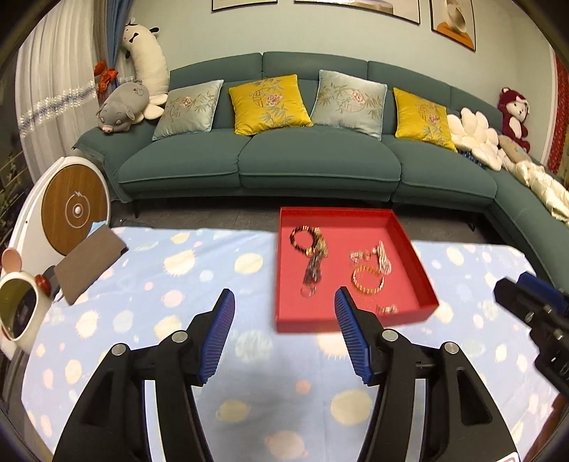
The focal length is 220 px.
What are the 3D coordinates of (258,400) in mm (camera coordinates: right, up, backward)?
(-34, -198, -216)

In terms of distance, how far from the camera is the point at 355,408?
0.663 ft

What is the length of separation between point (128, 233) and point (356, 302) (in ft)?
1.733

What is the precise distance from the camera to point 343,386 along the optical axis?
0.228 metres

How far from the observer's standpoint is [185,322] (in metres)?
0.294

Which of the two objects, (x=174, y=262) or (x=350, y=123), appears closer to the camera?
(x=174, y=262)

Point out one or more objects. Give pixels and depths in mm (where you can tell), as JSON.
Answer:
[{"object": "green sofa", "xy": [313, 166], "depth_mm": 844}, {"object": "brown flat case", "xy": [90, 263]}, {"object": "patterned blue cloth", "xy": [177, 320], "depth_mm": 296}, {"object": "small round mirror", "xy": [17, 313]}]

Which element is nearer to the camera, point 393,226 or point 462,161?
point 393,226

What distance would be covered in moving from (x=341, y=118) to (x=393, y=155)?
0.390m

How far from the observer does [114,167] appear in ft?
2.889

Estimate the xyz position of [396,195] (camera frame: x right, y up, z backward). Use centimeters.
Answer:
(51.9, 20.2, -92.6)

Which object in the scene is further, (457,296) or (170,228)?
(170,228)

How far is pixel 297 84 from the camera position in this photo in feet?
3.584

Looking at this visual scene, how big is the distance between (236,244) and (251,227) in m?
0.667

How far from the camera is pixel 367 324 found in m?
0.082

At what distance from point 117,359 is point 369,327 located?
99 millimetres

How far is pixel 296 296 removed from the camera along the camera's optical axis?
33.6 centimetres

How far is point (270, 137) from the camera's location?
0.968 metres
